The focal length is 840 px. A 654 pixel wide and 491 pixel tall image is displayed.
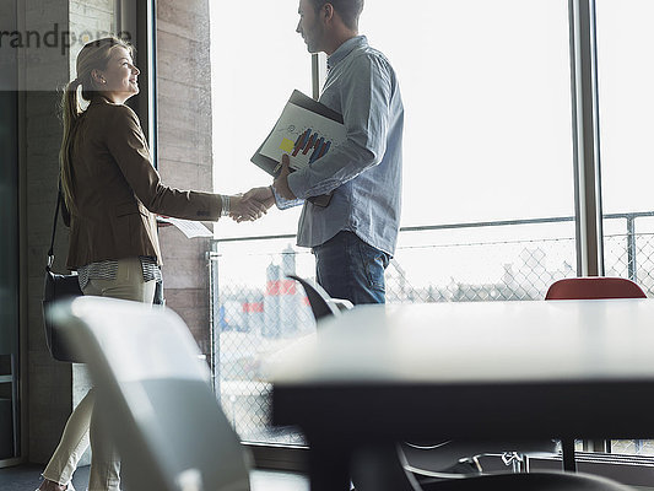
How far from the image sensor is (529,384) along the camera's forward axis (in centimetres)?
44

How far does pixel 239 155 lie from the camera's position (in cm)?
427

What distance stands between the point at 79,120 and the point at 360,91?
3.43 feet

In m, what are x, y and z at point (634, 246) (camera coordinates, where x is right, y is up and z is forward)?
(1.20, 0.00, 3.28)

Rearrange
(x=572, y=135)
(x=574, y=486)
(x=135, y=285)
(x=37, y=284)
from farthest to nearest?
(x=37, y=284), (x=572, y=135), (x=135, y=285), (x=574, y=486)

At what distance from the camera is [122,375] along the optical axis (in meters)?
0.71

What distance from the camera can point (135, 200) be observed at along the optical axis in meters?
2.76

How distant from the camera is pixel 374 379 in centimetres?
46

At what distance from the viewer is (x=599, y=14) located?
3.33m

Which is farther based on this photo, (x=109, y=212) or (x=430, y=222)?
(x=430, y=222)

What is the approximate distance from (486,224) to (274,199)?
1.09 metres

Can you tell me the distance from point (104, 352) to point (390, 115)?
1.95 meters

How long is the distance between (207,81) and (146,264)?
1.95 metres

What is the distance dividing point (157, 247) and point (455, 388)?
2.43 metres

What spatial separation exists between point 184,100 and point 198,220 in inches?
64.7

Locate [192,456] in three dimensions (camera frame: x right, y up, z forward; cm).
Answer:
(-14, -21, 84)

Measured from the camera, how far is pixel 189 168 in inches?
175

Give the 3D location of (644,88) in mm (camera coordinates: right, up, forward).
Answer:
(1213, 597, 3219)

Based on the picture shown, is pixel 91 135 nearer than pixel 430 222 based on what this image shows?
Yes

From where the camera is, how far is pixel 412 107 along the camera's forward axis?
12.0ft

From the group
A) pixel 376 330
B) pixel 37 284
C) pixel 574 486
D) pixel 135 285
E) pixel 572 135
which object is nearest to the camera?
pixel 376 330

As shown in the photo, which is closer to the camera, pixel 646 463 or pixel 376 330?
pixel 376 330

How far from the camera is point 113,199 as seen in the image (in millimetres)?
2734
